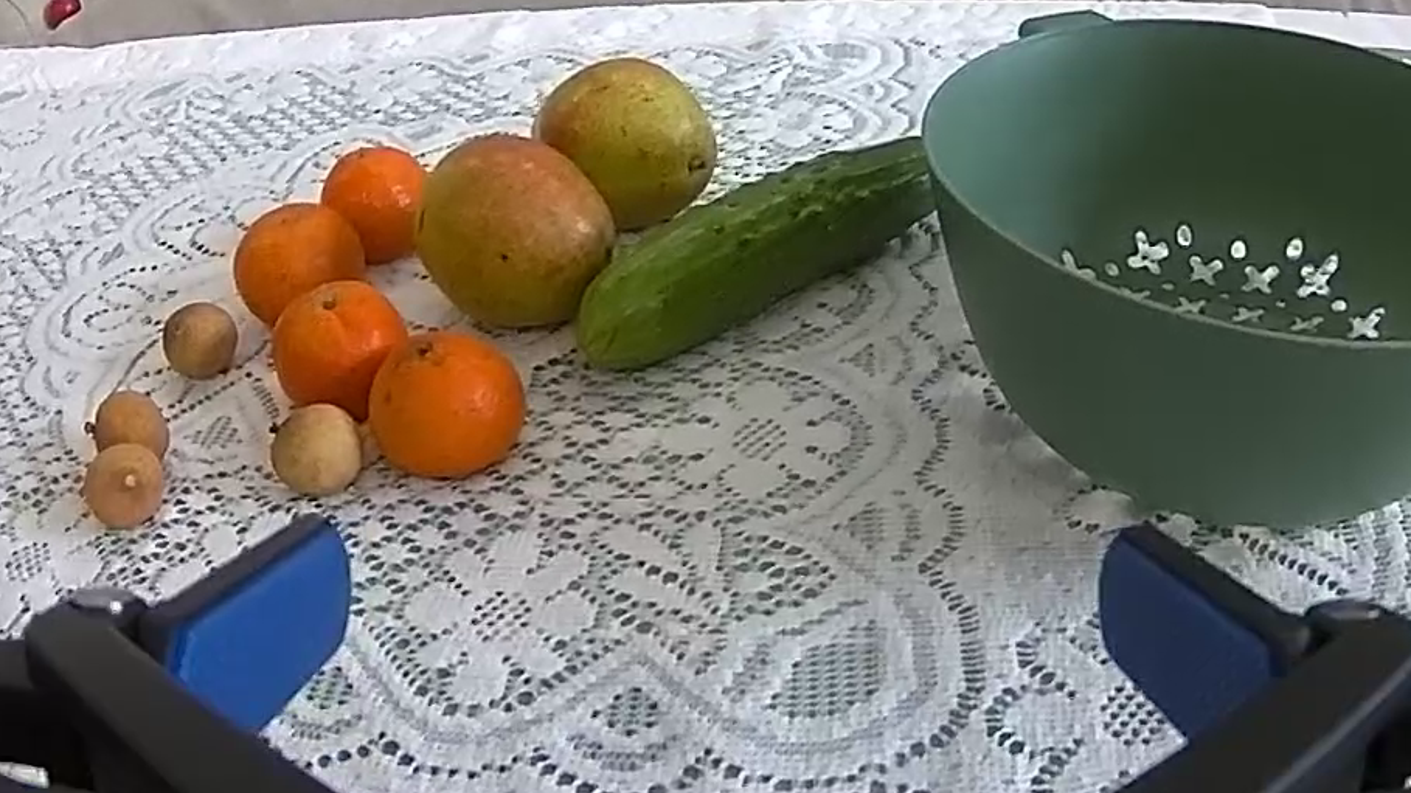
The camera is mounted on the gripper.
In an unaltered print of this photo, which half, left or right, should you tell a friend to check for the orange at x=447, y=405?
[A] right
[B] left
[B] left
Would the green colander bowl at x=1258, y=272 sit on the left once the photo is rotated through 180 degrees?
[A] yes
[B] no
[A] yes
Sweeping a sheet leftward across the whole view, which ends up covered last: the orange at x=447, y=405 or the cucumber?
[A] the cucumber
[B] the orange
[B] the orange
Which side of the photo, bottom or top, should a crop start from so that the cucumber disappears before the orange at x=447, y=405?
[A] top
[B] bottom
[A] top
